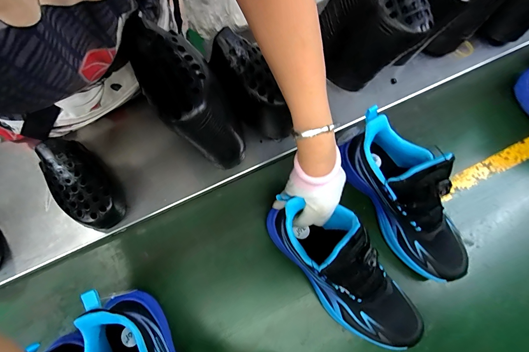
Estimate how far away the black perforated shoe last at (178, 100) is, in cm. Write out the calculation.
Edge pixels: (134, 13), (233, 167)
Actual span ≈ 23.4 cm
Apparent span = √((233 - 134)² + (167 - 13)²) = 183 px
Focal length ≈ 270 px
Distance = focal length × actual span / apparent span = 270 × 23.4 / 183 = 34.5 cm
